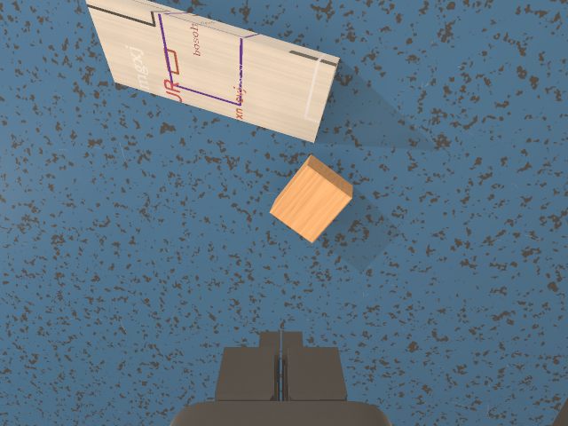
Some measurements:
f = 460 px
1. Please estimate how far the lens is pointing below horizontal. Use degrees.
64
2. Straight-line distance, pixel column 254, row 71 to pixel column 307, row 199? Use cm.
9.4
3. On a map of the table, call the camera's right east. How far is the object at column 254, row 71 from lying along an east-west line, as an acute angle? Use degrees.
15
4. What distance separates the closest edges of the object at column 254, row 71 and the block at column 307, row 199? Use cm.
0.9
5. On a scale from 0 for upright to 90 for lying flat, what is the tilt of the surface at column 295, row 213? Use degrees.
90
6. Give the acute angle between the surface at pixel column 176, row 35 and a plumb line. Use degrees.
51
